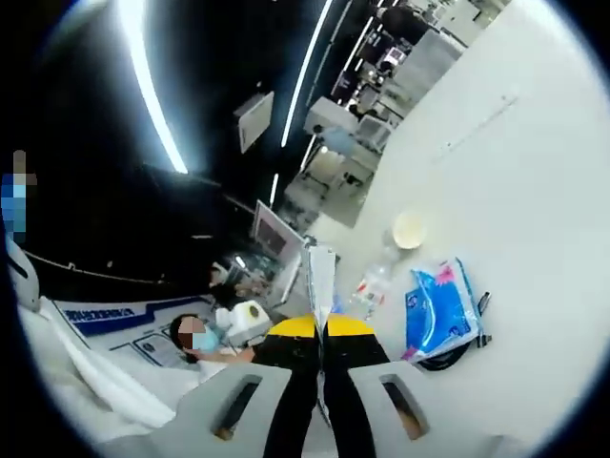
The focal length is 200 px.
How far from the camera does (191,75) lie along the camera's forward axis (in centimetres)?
153.8

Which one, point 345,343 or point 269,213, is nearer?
point 345,343

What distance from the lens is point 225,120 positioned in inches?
106.35

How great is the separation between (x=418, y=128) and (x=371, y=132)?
2.419 m

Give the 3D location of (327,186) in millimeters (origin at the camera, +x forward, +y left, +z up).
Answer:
(5611, -292, 1019)

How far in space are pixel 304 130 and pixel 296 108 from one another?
2.628 feet

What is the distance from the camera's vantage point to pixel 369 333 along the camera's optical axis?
78 mm

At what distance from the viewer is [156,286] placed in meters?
3.111

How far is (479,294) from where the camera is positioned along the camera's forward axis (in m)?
0.169

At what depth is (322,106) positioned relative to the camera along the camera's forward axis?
492.5 cm

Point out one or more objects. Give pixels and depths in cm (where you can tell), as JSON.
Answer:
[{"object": "red label", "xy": [371, 284], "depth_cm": 35.4}, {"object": "blue tissue packet", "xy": [440, 310], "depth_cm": 18.4}, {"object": "bag", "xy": [321, 272]}, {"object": "white cup", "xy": [411, 229], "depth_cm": 34.8}]

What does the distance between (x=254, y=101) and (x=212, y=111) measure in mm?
817

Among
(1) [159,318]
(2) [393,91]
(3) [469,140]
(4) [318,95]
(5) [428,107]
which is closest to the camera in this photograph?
(3) [469,140]

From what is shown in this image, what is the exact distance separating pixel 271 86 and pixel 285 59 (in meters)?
0.623

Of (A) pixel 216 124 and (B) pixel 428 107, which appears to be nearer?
(B) pixel 428 107

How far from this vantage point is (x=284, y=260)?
3.186 ft

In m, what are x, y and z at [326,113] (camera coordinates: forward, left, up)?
(4.932, -0.257, 2.998)

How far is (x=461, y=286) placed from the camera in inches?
7.15
